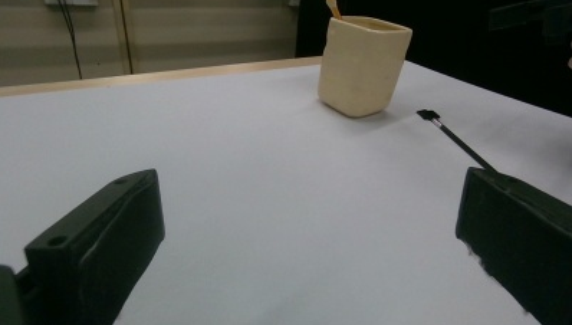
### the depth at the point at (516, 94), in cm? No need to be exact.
86

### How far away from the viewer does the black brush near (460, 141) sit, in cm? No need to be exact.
39

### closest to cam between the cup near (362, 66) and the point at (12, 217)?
point at (12, 217)

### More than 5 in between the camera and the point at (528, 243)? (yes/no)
No.

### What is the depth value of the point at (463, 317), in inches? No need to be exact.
7

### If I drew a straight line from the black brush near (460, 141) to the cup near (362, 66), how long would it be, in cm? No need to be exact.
15

